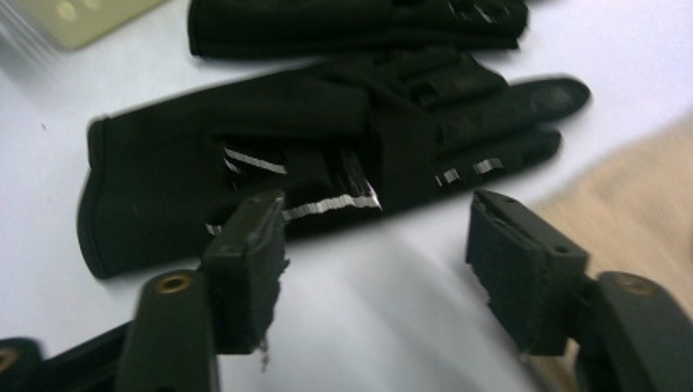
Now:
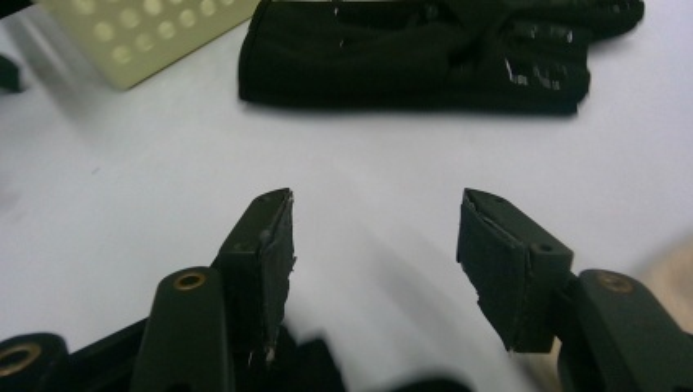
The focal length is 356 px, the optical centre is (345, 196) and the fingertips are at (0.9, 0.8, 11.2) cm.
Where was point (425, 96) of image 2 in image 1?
[373, 37]
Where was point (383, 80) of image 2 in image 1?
[331, 24]
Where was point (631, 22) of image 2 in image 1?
out of view
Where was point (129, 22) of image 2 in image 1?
out of view
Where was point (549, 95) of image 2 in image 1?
[491, 30]
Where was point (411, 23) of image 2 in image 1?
out of view
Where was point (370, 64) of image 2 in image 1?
[318, 8]
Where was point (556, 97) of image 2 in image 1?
[499, 32]
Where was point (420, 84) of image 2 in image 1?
[368, 24]
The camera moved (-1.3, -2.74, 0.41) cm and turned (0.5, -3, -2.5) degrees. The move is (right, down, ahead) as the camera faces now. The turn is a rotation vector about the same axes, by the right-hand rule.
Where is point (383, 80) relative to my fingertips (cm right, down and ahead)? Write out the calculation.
Same point in image 1: (331, 24)
Lens distortion: small
With the camera's turn undone = (331, 24) rotated by (-0.5, 3, 2.5) degrees = (357, 28)
Shift in y = 28 − 80 = -52 px
Pixels from centre = 28 − 196 = -168 px
Depth = (focal length × move down − pixels from centre × move ahead) / shift = (356 × (-2.74) − (-168) × 0.41) / (-52) = (-975.44 − (-68.88)) / (-52) = -906.56 / (-52) = 17.4 cm
Right of the camera = (x − centre x) × depth / focal length = (383 − 345) × 17.4 / 356 = 1.9 cm
Down from the camera = (y − centre y) × depth / focal length = (80 − 196) × 17.4 / 356 = -5.7 cm
From the fingertips = (right, down, depth) − fingertips = (1.9, -5.7, 17.4) − (0.9, 0.8, 11.2) = (1.0, -6.5, 6.2) cm
If I closed now, would that point be between the fingertips? no
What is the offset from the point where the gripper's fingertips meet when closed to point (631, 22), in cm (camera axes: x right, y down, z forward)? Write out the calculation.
Same point in image 1: out of view, so can't triangulate
Depth ≈ 18.9 cm
Right of the camera ≈ 15.4 cm
Down from the camera ≈ -9.4 cm
From the fingertips = (right, down, depth) − fingertips = (15.4, -9.4, 18.9) − (0.9, 0.8, 11.2) = (14.5, -10.2, 7.7) cm
If I closed now, would that point be between the fingertips? no
